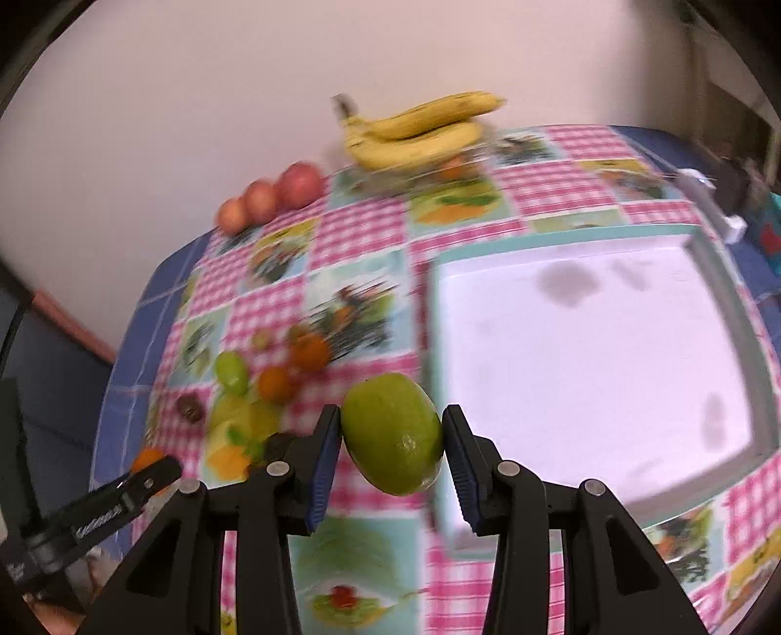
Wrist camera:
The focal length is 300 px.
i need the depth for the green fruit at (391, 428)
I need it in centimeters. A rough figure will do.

10 centimeters

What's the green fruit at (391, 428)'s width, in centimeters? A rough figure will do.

4 centimeters

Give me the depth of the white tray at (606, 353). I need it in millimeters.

183 millimeters

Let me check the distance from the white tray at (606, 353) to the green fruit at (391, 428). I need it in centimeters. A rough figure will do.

18 centimeters

